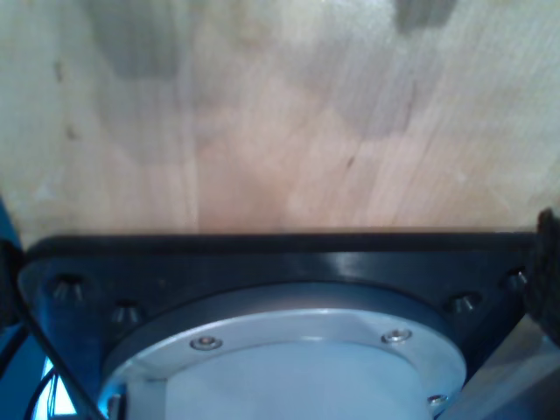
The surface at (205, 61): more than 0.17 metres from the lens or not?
no
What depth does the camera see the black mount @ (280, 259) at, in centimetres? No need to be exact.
13 centimetres
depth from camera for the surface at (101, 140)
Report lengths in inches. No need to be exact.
4 inches
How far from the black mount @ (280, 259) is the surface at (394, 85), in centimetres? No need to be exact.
5 centimetres
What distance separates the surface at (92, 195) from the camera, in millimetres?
119 millimetres
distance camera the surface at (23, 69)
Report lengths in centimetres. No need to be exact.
9 centimetres
